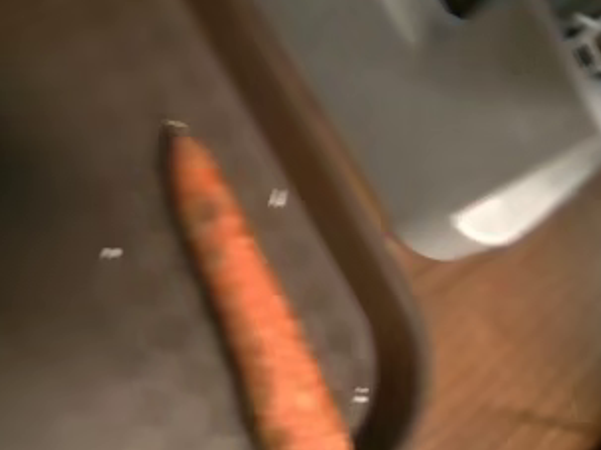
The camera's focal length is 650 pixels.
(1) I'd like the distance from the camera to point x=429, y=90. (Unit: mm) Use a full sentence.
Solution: Point x=429, y=90 sits 203 mm from the camera.
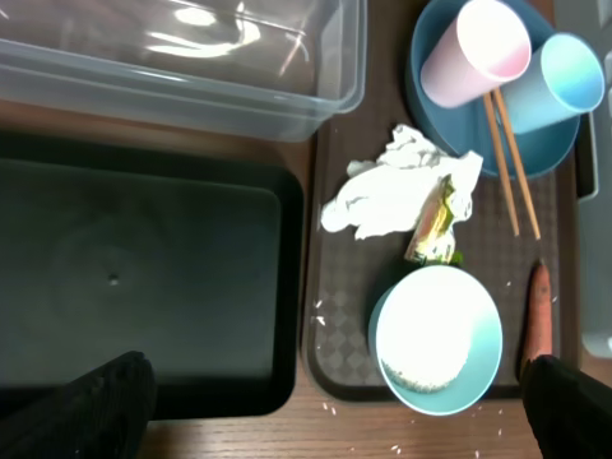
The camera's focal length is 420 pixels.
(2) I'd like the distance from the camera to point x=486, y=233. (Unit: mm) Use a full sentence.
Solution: Point x=486, y=233 sits 413 mm from the camera.
